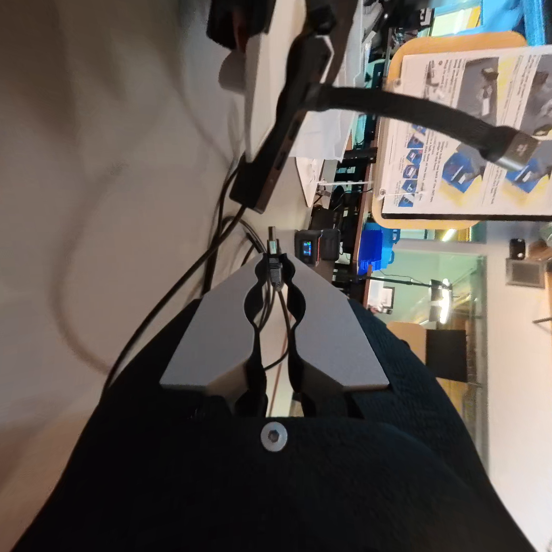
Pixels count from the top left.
Is the lit screen at (307, 247) in front of the spot at pixel (58, 436), as seen from the camera? Return a boolean.
Answer:
False
How much farther than the grey connector at (516, 152) is the hub at (268, 167) from the camera in cm? Reply in plain English.
Answer:
Along the optical axis, the hub at (268, 167) is offset behind the grey connector at (516, 152) by 4.9 centimetres.
Calculate the distance from the poster board at (435, 167) to the grey connector at (516, 152). (in cm) Reply in plain English.
Answer:
The distance of the poster board at (435, 167) from the grey connector at (516, 152) is about 45.7 centimetres.
Calculate the distance from the lit screen at (307, 247) to the hub at (268, 167). (in cm) Reply in plain English.
Answer:
The lit screen at (307, 247) and the hub at (268, 167) sit about 35.5 centimetres from each other.
I need to know: is the spot at pixel (128, 335) nearer the camera than the poster board at (435, 167) is? Return a boolean.
Answer:
True
Need to know the nearer one: the spot at pixel (206, 227) or the spot at pixel (318, 21). Reply in plain English.
Answer:
Between the spot at pixel (206, 227) and the spot at pixel (318, 21), the one more in the foreground is the spot at pixel (318, 21).
So how far away from us is the spot at pixel (191, 414) in this picture in cm? Reply in plain English.
Answer:
The estimated depth of the spot at pixel (191, 414) from the camera is 5.8 centimetres.
What's the distance to the spot at pixel (48, 325) from the camera position in cm? Reply in plain English.
Answer:
The spot at pixel (48, 325) appears at a camera distance of 13.1 centimetres.
